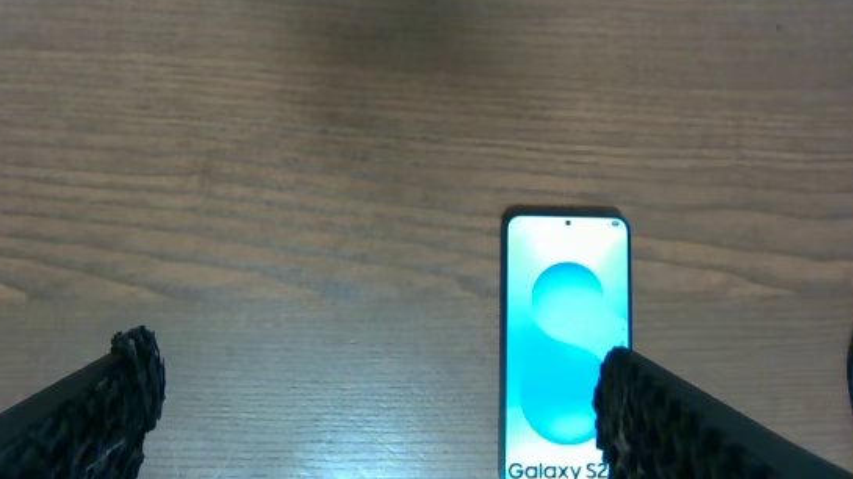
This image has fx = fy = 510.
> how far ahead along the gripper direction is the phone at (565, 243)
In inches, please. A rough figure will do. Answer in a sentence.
The forward offset of the phone at (565, 243) from the gripper's fingertips along the gripper's pointing direction is 7 in.
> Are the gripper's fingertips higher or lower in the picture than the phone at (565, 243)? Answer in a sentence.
In the picture, the gripper's fingertips appear lower than the phone at (565, 243).
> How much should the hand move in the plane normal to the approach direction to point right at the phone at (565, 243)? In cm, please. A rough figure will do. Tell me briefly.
The gripper should go 11 cm right and 8 cm down.
